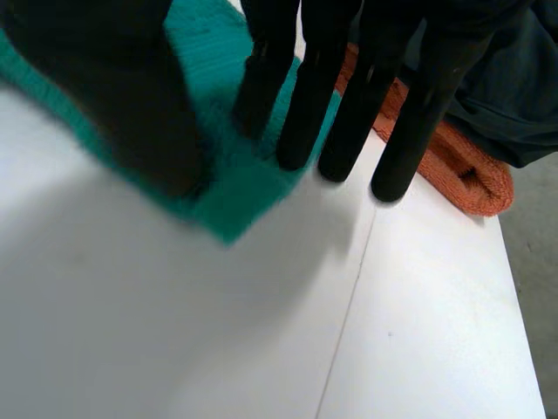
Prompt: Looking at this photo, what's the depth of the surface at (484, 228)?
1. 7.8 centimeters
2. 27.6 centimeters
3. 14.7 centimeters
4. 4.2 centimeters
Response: 2

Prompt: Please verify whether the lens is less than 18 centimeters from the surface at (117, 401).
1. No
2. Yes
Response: 2

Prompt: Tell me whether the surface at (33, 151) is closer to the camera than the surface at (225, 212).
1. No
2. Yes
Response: 2

